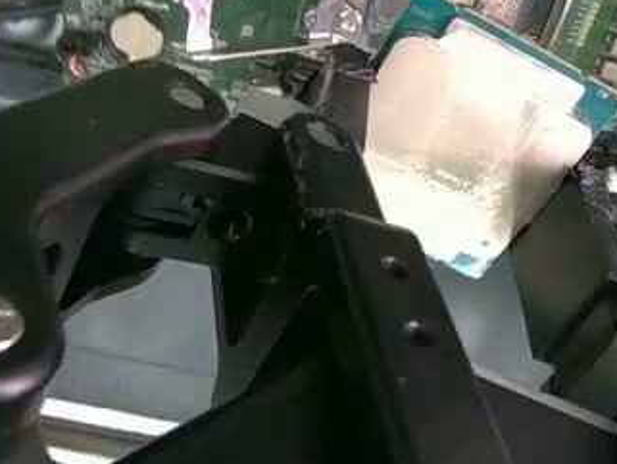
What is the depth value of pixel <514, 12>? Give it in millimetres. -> 273 mm
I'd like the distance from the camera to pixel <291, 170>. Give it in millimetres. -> 103 mm
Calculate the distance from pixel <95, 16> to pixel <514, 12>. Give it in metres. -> 0.161 m
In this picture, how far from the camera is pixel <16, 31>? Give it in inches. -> 13.0 in
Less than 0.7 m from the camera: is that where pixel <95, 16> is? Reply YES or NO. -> YES
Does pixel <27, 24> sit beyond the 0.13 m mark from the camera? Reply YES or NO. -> YES
